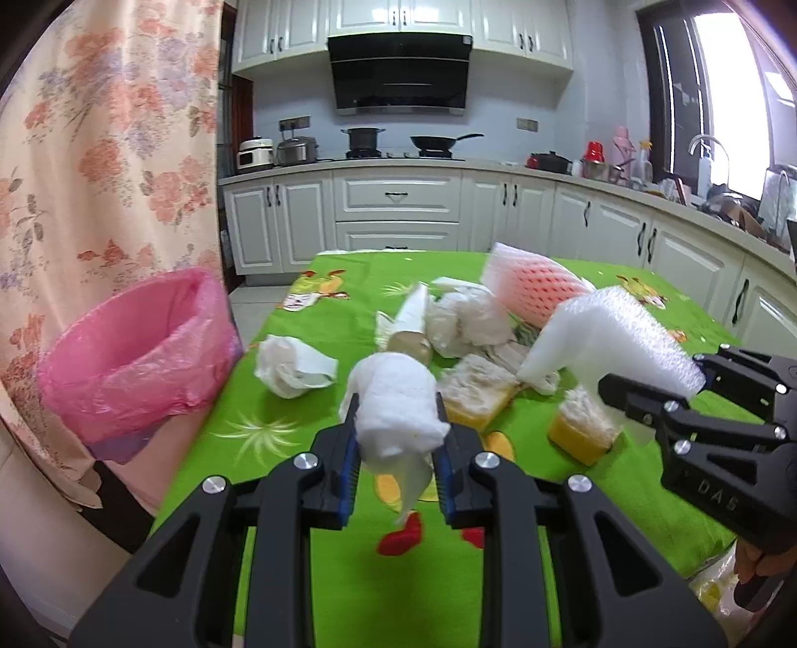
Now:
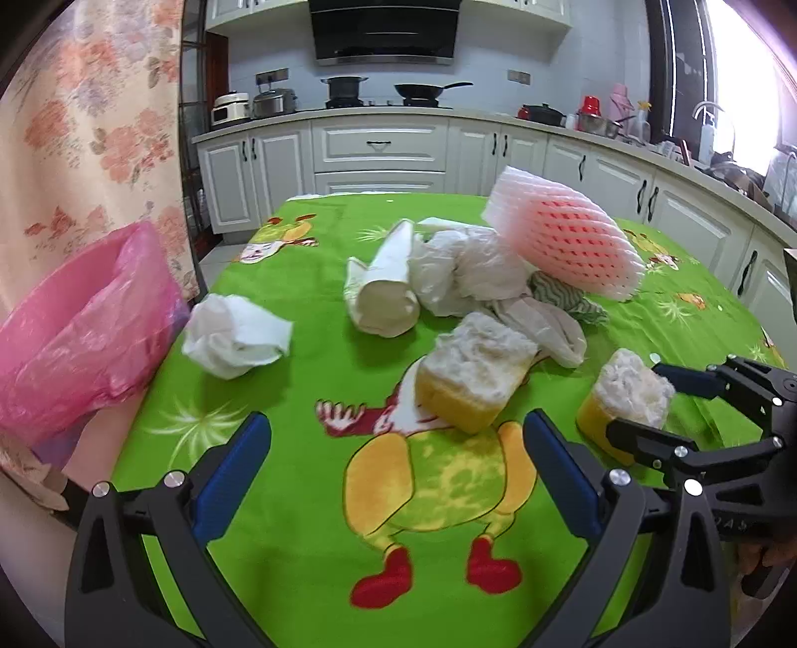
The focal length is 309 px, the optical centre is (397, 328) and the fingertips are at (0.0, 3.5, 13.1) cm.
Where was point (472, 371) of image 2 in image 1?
[467, 393]
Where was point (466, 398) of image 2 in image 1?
[461, 411]
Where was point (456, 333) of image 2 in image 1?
[456, 368]
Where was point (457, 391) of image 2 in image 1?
[455, 406]
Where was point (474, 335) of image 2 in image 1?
[469, 370]
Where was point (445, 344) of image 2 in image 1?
[448, 376]
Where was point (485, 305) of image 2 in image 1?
[481, 349]
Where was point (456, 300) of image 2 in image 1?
[459, 346]
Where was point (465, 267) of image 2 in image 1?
[465, 321]
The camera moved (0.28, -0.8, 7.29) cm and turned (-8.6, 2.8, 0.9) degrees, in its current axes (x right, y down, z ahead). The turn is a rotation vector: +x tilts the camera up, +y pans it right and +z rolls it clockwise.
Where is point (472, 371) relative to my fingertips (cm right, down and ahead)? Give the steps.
In image 1: (467, 393)
Lens distortion: too large to triangulate
Depth ≈ 15.2 cm
Right of the camera = (x − centre x) × depth / focal length = (472 − 397) × 15.2 / 309 = 3.7 cm
Down from the camera = (y − centre y) × depth / focal length = (371 − 328) × 15.2 / 309 = 2.1 cm
From the fingertips = (right, down, depth) − fingertips = (3.7, 2.1, 15.2) − (0.0, 3.5, 13.1) = (3.7, -1.4, 2.1) cm
Between the fingers? no
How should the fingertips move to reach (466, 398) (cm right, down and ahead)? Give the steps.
In image 1: (461, 411)
Lens distortion: too large to triangulate
Depth ≈ 14.5 cm
Right of the camera ≈ 3.4 cm
Down from the camera ≈ 3.4 cm
From the fingertips = (right, down, depth) − fingertips = (3.4, 3.4, 14.5) − (0.0, 3.5, 13.1) = (3.4, -0.1, 1.4) cm
Between the fingers? maybe
